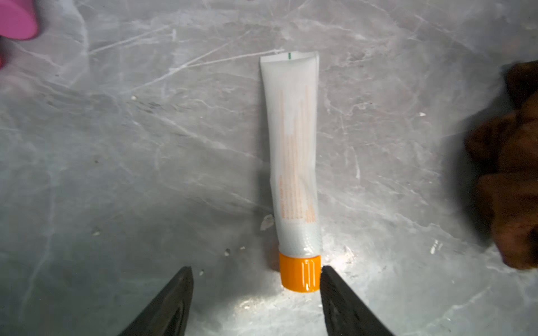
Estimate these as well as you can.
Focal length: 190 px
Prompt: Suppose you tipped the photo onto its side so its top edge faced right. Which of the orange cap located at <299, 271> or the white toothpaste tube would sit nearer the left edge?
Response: The orange cap

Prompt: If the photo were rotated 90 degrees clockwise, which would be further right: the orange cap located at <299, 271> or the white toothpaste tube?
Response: The white toothpaste tube

